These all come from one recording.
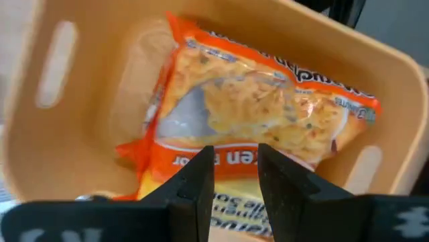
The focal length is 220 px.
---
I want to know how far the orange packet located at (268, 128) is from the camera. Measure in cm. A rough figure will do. 13 centimetres
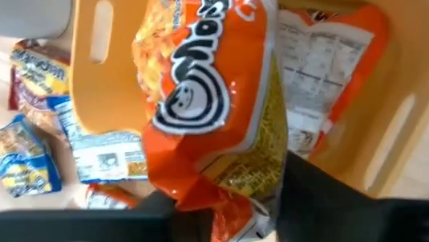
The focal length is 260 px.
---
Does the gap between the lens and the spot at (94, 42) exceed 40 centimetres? No
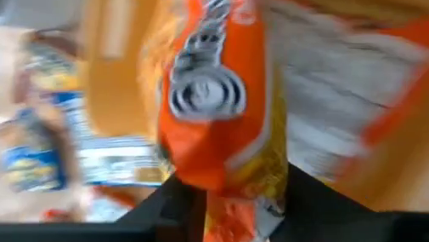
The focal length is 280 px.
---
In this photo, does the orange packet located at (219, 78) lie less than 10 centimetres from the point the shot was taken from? Yes
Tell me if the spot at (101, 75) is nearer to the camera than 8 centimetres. No
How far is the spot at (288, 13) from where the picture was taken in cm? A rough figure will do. 17 centimetres
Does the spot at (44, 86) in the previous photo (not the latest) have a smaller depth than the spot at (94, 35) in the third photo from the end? No
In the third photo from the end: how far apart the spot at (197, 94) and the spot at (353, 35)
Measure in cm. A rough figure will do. 9 centimetres
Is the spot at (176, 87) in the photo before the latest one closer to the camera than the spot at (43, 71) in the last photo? Yes
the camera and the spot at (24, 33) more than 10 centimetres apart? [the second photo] Yes
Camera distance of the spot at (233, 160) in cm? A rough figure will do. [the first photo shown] 13 centimetres
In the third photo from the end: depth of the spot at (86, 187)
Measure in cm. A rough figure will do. 14 centimetres
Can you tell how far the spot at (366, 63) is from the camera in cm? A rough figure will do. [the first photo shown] 13 centimetres
